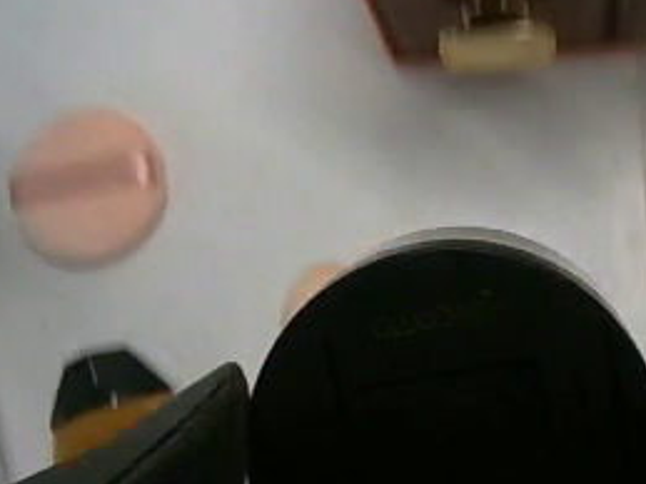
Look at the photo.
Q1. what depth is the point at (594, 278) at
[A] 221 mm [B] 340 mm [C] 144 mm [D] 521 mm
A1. [B] 340 mm

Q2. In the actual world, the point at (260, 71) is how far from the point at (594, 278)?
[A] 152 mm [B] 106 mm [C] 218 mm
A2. [A] 152 mm

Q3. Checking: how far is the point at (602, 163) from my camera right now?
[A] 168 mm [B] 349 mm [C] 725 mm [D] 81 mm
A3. [B] 349 mm

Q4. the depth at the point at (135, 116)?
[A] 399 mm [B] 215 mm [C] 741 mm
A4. [A] 399 mm

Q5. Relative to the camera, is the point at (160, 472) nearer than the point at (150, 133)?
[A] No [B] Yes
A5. [B] Yes

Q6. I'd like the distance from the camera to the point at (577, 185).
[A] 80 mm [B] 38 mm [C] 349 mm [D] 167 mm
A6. [C] 349 mm

